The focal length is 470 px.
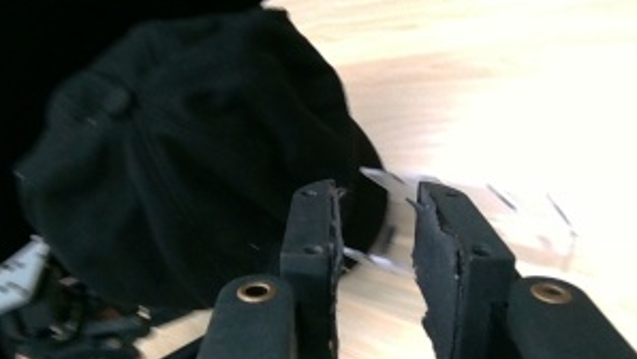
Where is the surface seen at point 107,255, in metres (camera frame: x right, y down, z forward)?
(-0.113, 0.041, 0.252)

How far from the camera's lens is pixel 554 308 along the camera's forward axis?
0.07 m

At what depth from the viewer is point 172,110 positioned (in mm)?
239

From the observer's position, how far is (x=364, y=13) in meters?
0.57

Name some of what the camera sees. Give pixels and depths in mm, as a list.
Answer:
- cap [193,148]: 237 mm

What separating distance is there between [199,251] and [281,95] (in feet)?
0.31

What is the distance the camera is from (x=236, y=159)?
24.3 cm

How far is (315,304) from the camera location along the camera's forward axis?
0.08 metres

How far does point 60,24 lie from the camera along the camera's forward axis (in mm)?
1090

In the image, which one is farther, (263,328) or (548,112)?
(548,112)

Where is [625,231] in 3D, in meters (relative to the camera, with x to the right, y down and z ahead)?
(0.197, 0.034, 0.289)

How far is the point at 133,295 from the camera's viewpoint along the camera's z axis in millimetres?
267

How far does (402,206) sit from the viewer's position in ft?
1.34

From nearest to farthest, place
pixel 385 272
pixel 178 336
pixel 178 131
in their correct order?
pixel 178 131 < pixel 385 272 < pixel 178 336

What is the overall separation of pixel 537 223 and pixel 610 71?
0.13 meters

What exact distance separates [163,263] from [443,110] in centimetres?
28.4

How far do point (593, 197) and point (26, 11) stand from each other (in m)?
1.17

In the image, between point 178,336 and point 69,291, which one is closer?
point 69,291
